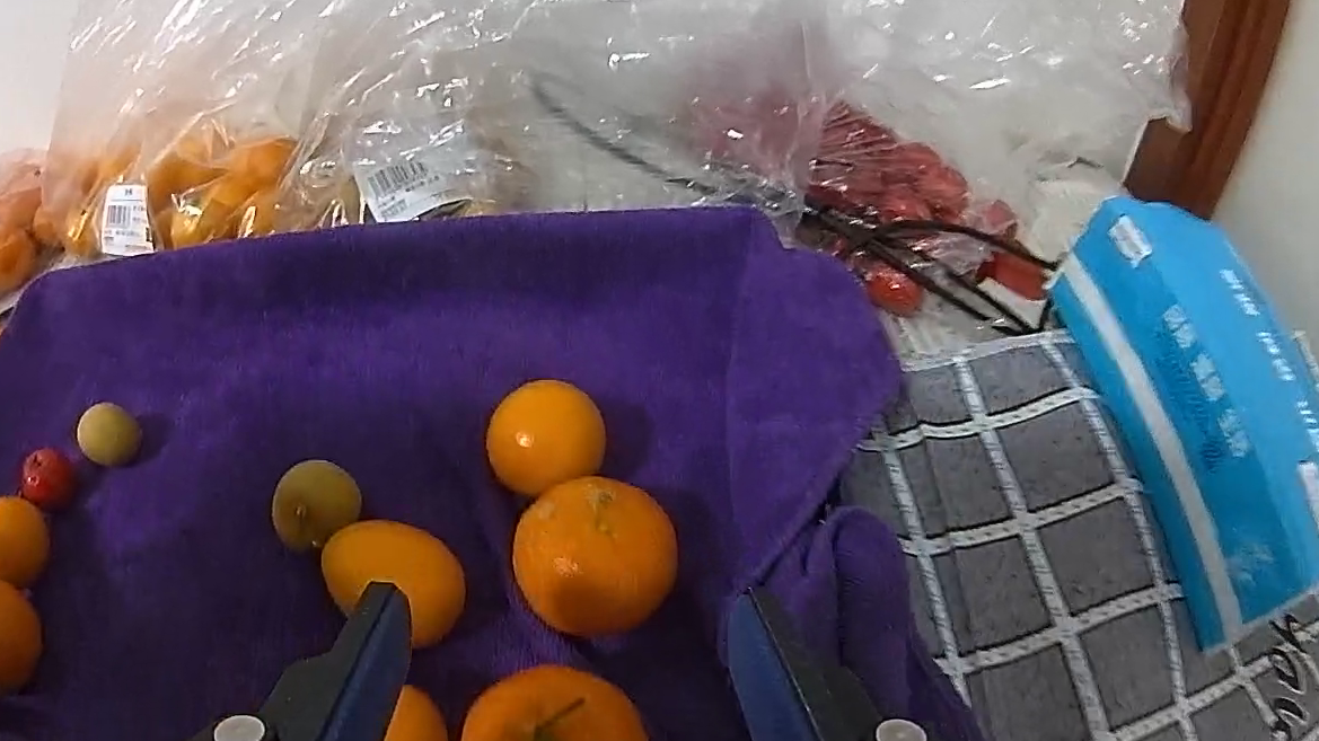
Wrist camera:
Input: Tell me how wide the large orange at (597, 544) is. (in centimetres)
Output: 4.1
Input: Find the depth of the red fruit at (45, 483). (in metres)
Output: 0.203
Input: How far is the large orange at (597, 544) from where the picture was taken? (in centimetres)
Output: 16.5
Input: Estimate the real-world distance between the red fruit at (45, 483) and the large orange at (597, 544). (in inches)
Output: 8.1
